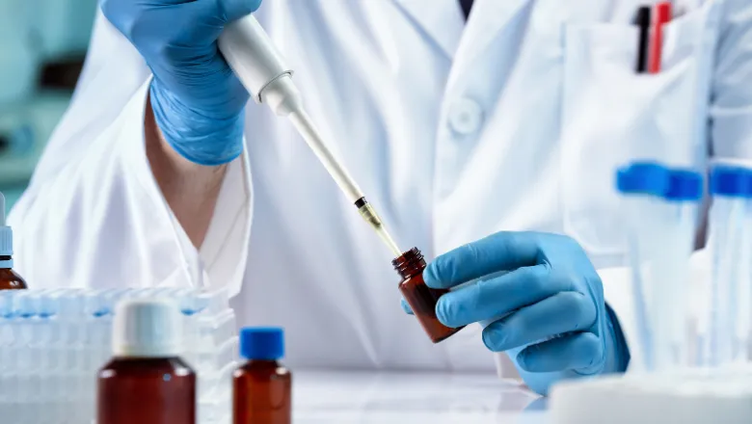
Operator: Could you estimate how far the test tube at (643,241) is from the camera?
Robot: Around 59.5 cm
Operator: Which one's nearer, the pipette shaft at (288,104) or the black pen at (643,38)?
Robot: The pipette shaft
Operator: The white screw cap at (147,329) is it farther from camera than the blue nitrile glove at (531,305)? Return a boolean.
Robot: False
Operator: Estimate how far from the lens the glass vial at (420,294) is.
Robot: Around 73.1 cm
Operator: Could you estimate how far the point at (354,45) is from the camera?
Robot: Around 99.9 cm
